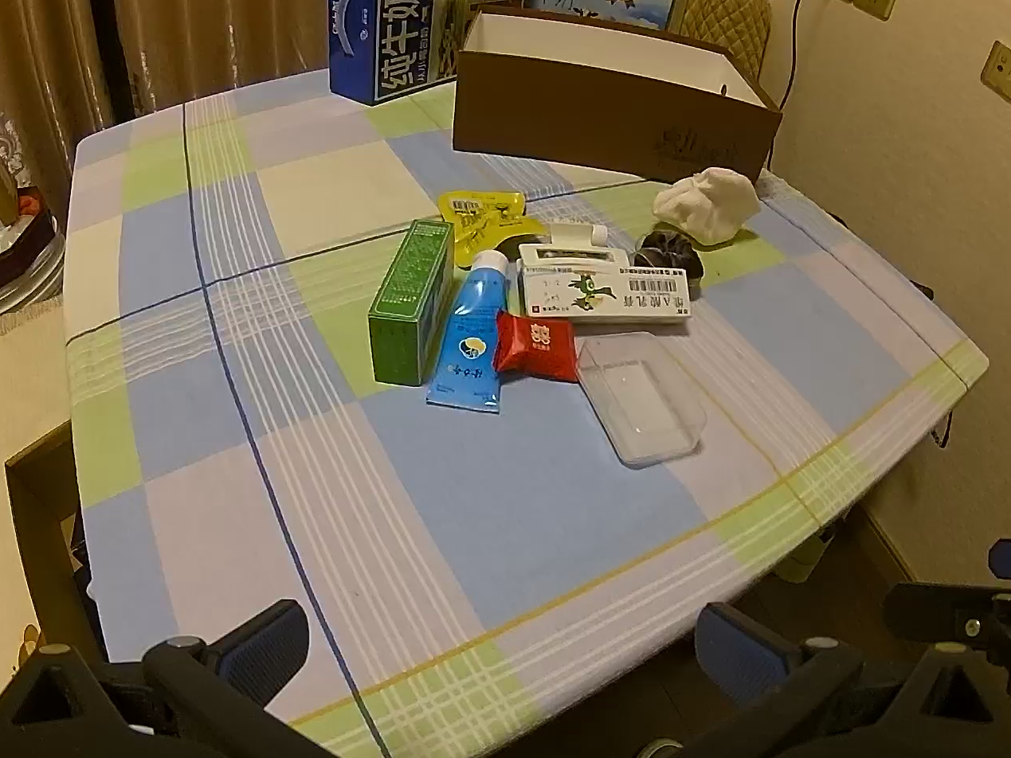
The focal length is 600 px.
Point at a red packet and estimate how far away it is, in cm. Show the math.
Position in the image: (534, 346)
Edge pixels: (498, 342), (576, 352)
Apparent size = √((576 - 498)² + (352 - 342)²) = 79 px
True size ≈ 5.3 cm
Distance = focal length · true size / apparent size = 600 · 5.3 / 79 = 40.3 cm
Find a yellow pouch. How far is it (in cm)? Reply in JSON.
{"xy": [482, 212], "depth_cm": 48.5}
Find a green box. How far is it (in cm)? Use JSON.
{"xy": [409, 303], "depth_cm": 34.3}
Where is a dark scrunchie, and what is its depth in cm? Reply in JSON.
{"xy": [665, 252], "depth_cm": 45.6}
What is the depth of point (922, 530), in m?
1.049
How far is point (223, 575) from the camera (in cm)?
28.9
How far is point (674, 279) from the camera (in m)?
0.417
